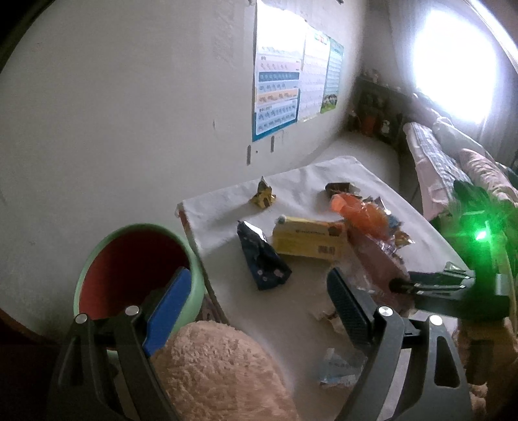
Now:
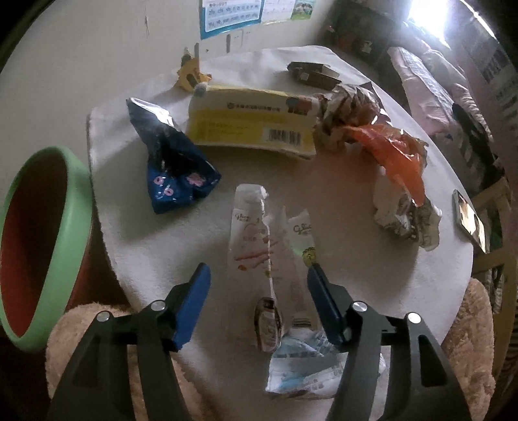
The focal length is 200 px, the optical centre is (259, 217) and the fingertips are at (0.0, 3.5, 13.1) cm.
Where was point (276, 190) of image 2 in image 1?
[321, 280]
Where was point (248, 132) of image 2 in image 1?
[306, 247]
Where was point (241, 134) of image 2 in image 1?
[303, 248]
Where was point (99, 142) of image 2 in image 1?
[200, 234]
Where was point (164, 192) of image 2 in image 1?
[262, 279]
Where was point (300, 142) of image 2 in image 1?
[335, 252]
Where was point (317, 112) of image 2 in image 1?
[344, 233]
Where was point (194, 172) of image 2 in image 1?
[277, 269]
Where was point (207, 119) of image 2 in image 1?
[283, 237]
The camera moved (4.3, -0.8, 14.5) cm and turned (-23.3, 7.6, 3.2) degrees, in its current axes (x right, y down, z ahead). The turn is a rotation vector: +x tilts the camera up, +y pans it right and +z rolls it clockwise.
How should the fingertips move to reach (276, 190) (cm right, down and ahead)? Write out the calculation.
In image 1: (321, 280)
Lens distortion: too large to triangulate
Depth ≈ 18.0 cm
Right of the camera = (x − centre x) × depth / focal length = (276 − 259) × 18.0 / 200 = 1.5 cm
Down from the camera = (y − centre y) × depth / focal length = (190 − 217) × 18.0 / 200 = -2.4 cm
From the fingertips = (right, down, depth) − fingertips = (1.5, -2.4, 18.0) − (0.0, 3.5, 13.1) = (1.5, -5.9, 4.9) cm
Between the fingers? no
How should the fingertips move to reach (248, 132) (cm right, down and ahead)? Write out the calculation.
In image 1: (306, 247)
Lens distortion: too large to triangulate
Depth ≈ 17.2 cm
Right of the camera ≈ -1.0 cm
Down from the camera ≈ -7.9 cm
From the fingertips = (right, down, depth) − fingertips = (-1.0, -7.9, 17.2) − (0.0, 3.5, 13.1) = (-1.0, -11.4, 4.1) cm
Between the fingers? no
